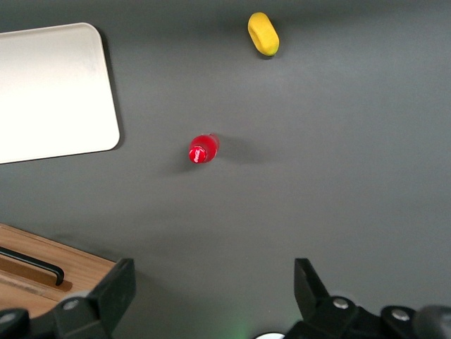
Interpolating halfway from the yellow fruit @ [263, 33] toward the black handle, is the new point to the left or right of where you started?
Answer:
left
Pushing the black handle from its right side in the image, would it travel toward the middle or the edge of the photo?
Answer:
the edge
